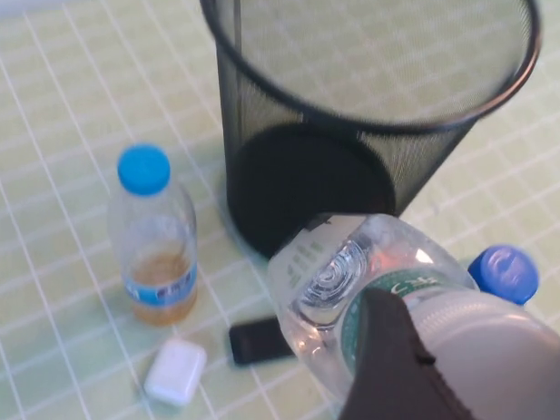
**Question:** what is distance of pixel (71, 179) to the camera
(Unit: inches)
**Answer:** 23

**Question:** Is it pixel (123, 398) or pixel (458, 131) that's farther from the camera?
**Answer:** pixel (123, 398)

**Question:** checking depth order, pixel (413, 351) or the slim blue-capped bottle nearer the camera?
**Answer:** pixel (413, 351)

